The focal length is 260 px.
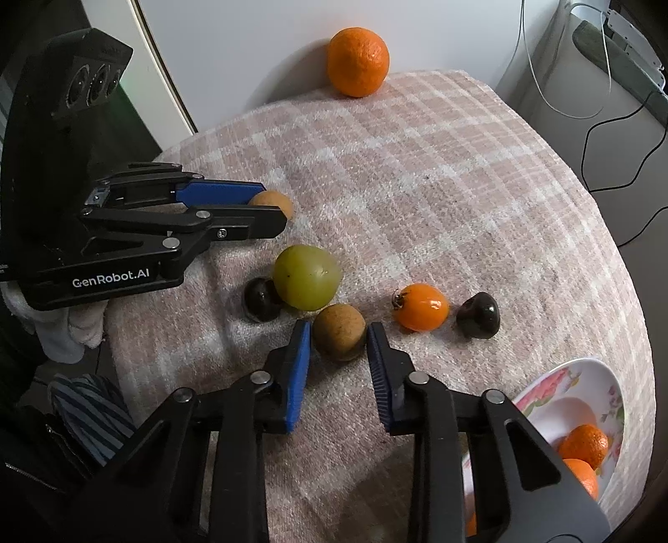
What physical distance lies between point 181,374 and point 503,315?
0.197 meters

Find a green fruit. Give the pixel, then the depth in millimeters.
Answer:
(307,278), 116 millimeters

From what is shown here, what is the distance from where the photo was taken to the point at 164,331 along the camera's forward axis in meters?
0.132

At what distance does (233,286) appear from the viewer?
141 millimetres

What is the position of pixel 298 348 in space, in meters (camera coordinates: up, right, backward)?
(-0.033, -0.014, -0.095)

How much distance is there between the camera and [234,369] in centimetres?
12.3

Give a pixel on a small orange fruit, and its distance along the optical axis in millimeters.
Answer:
[422, 307], 117 millimeters

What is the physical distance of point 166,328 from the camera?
0.133 metres

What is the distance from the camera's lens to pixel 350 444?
10.7 cm

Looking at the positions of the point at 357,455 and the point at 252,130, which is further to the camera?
the point at 252,130

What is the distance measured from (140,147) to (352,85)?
0.225 metres

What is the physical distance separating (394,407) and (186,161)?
0.761ft

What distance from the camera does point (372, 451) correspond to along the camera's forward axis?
0.105m

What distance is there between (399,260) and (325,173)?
3.12 inches

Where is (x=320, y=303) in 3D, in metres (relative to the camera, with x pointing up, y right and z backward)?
(-0.019, -0.007, -0.122)

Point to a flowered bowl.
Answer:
(585, 376)

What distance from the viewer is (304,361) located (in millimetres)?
95

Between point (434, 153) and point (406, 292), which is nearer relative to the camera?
point (406, 292)

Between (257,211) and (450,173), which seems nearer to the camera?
(257,211)

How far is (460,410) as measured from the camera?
2.49 inches
